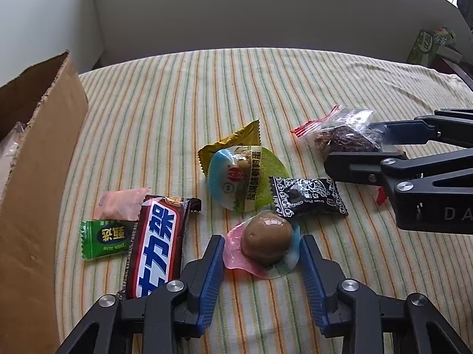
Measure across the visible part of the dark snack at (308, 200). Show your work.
True size ≈ 2.1 cm
Opposite edges: (307, 179), (309, 213)
Apparent size = √((309 - 307)² + (213 - 179)²) = 34 px
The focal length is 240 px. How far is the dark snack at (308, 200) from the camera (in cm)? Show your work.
Depth = focal length · true size / apparent size = 240 · 2.1 / 34 = 14.8 cm
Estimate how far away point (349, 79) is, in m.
0.240
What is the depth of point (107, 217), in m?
0.117
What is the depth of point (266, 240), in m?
0.114
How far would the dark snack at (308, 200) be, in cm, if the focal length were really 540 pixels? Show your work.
Depth = focal length · true size / apparent size = 540 · 2.1 / 34 = 33.4 cm
